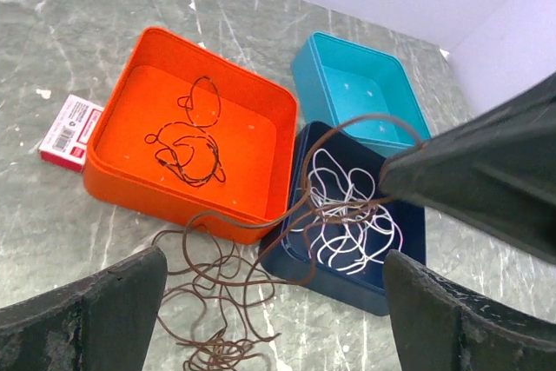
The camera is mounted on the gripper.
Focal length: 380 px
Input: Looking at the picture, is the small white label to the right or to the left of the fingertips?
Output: Left.
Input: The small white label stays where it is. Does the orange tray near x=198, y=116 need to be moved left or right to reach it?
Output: Left.
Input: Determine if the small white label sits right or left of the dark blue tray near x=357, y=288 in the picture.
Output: Left.
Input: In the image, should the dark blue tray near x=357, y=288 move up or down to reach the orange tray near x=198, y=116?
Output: Up.
